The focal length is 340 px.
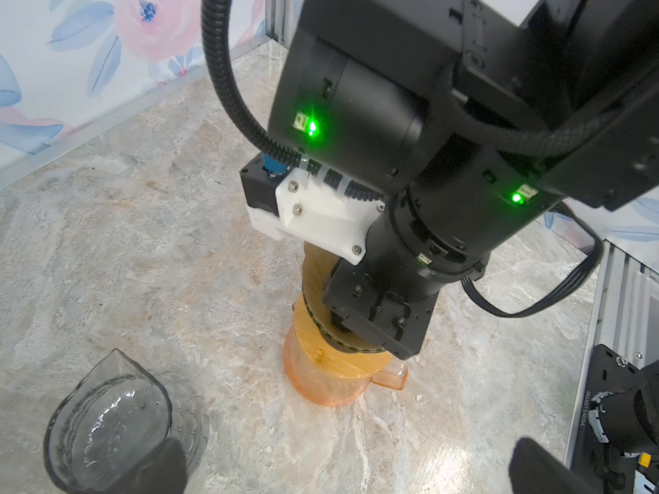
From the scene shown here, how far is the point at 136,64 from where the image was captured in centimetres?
52.7

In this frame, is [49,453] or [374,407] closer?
[49,453]

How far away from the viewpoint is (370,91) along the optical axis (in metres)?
0.120

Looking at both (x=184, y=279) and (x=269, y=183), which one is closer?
(x=269, y=183)

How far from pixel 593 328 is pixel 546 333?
0.088 meters

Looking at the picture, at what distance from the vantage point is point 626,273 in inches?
21.57

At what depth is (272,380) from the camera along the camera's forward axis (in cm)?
36.8

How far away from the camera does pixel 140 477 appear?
78mm

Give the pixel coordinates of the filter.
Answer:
[319,272]

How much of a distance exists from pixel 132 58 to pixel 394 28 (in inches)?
21.35

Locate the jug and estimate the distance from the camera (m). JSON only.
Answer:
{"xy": [110, 422], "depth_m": 0.325}

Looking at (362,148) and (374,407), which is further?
(374,407)

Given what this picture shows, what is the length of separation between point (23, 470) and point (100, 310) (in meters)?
0.137

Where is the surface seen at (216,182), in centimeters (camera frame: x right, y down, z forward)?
(-15.4, -8.1, 48.4)

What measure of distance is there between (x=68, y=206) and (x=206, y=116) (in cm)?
21.7

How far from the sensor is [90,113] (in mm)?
508

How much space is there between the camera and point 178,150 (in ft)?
1.632

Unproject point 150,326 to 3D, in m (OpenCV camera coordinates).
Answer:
(-0.189, 0.081, 0.375)

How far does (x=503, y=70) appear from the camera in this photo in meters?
0.110
